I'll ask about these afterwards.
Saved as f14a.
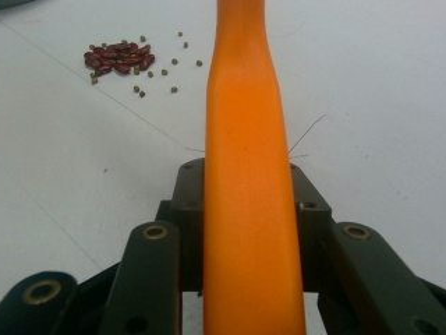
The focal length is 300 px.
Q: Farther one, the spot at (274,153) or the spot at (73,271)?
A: The spot at (73,271)
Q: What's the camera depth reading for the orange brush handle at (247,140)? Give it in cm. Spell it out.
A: Eight centimetres
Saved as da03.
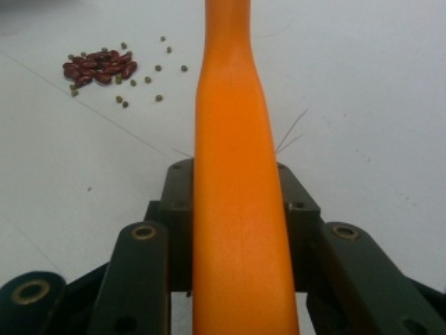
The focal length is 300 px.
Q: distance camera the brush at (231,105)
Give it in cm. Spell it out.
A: Ten centimetres
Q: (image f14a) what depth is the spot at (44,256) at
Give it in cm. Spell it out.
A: Seventeen centimetres
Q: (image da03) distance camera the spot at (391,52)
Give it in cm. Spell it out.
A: Twenty-five centimetres
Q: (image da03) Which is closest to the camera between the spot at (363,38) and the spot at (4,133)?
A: The spot at (4,133)
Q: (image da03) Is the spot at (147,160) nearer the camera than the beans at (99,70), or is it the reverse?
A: The spot at (147,160)
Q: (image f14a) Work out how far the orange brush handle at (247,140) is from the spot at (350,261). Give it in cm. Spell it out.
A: Four centimetres
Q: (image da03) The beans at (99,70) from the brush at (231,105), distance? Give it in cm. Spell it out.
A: Nineteen centimetres
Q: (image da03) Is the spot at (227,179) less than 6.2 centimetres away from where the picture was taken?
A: No
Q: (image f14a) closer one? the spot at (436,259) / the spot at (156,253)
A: The spot at (156,253)
